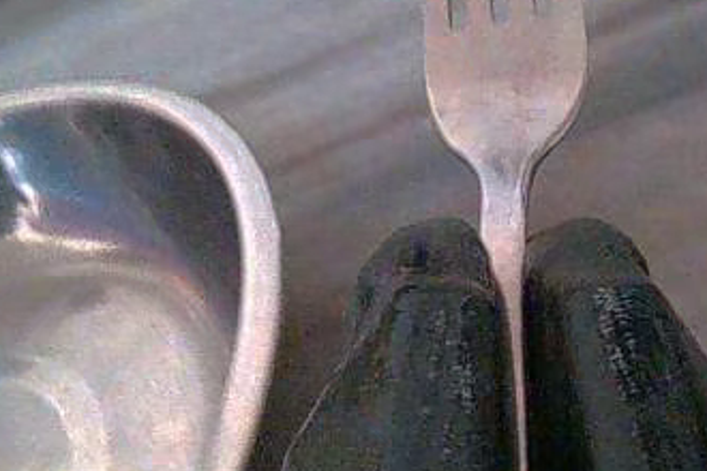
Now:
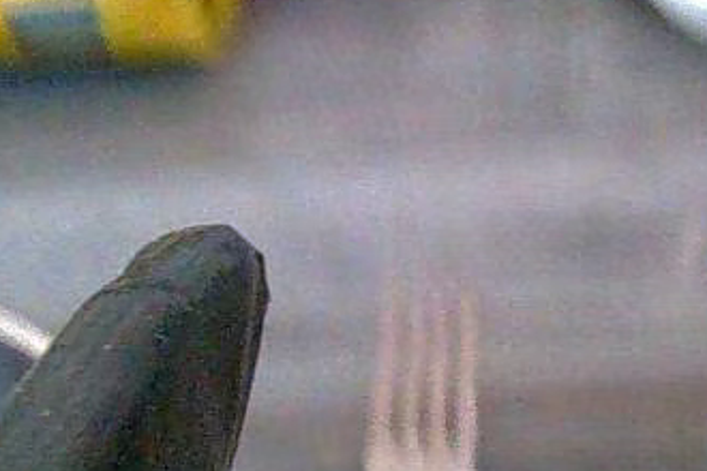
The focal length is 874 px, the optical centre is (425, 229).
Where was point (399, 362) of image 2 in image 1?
[420, 47]
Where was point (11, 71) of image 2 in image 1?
out of view
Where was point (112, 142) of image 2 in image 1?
out of view
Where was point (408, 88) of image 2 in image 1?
out of view
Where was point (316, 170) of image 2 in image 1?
out of view
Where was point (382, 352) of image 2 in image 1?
[399, 45]
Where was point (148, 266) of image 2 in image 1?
on the gripper
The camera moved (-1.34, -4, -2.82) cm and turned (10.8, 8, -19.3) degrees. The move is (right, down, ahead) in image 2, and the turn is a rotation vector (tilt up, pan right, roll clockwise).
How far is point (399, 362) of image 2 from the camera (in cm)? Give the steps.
Match in image 1: (420, 47)
Lens distortion: small
Without the rotation = (420, 47) rotated by (-10.8, -8, 19.3) degrees = (333, 199)
Disparity in y = 199 − 362 = -163 px
Pixels from centre = 199 − 229 = -30 px
Depth = (focal length × move down − pixels from centre × move ahead) ÷ disparity = (874 × (-4) − (-30) × (-2.82)) ÷ (-163) = (-3496 − 84.6) ÷ (-163) = -3580.6 ÷ (-163) = 22.0 cm
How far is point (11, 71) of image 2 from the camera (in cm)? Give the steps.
Match in image 1: out of view, so can't triangulate
Estimated depth ≈ 36.7 cm
